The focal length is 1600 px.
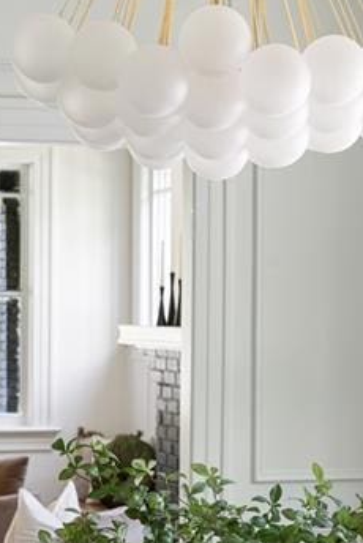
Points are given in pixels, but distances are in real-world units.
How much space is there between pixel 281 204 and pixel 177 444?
3120 mm

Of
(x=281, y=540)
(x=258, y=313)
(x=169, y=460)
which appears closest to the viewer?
(x=281, y=540)

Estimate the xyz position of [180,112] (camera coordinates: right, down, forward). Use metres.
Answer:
(0.00, -0.29, 2.92)

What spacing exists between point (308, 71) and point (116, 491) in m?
0.83

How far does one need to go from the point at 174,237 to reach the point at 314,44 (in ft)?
18.8

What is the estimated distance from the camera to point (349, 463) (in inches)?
218

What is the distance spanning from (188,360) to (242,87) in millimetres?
2637

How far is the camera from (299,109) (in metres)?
2.91

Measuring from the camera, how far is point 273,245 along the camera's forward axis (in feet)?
18.0

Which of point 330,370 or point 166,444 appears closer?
point 330,370

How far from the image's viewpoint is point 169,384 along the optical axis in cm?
858

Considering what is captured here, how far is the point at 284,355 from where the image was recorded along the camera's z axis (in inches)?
216

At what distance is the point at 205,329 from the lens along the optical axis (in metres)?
5.43

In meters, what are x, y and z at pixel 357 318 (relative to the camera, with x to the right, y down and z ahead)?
(0.61, 0.16, 5.58)

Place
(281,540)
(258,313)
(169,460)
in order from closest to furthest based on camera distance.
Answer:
(281,540) → (258,313) → (169,460)

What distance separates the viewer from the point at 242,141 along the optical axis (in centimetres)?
311

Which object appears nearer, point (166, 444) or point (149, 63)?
point (149, 63)

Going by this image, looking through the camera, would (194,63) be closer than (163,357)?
Yes

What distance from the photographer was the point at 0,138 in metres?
5.28

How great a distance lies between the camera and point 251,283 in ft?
17.9

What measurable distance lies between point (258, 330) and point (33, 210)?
14.6ft

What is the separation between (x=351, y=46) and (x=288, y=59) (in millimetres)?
147

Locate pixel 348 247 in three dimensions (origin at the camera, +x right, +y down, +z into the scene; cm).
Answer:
(58, -9, 558)
